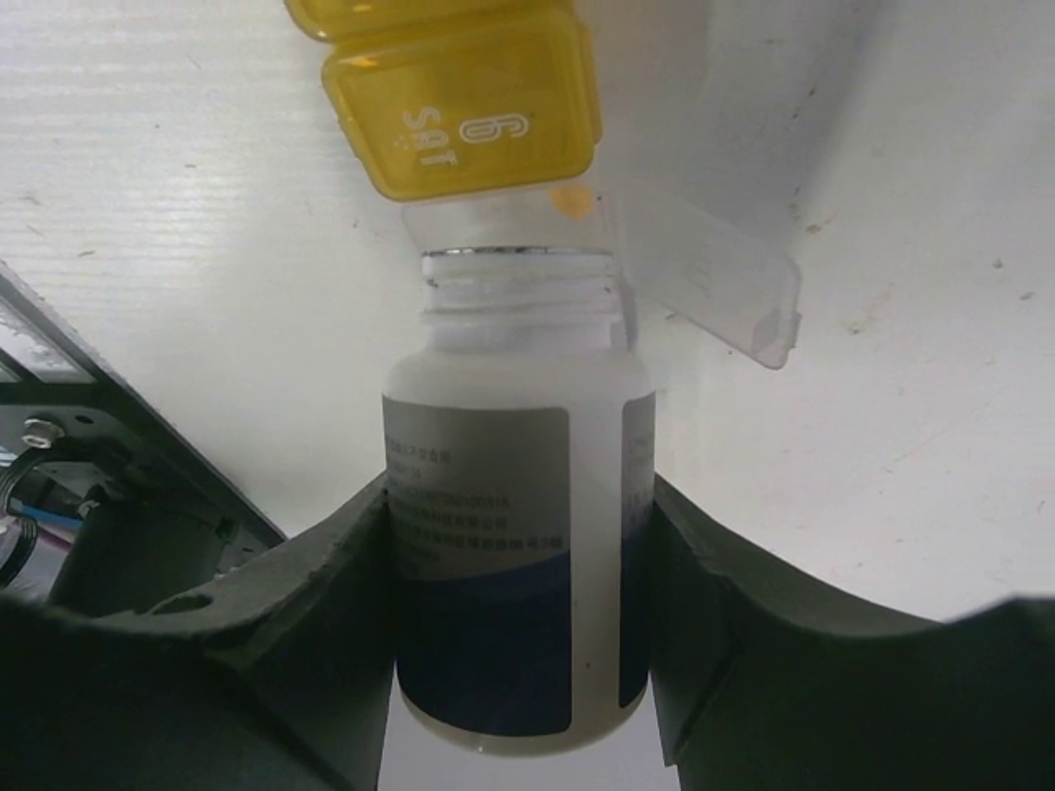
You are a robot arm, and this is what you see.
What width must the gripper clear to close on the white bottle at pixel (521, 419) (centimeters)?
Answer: 4.6
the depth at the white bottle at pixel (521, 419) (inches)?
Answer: 3.9
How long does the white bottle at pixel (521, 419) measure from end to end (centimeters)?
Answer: 8.4
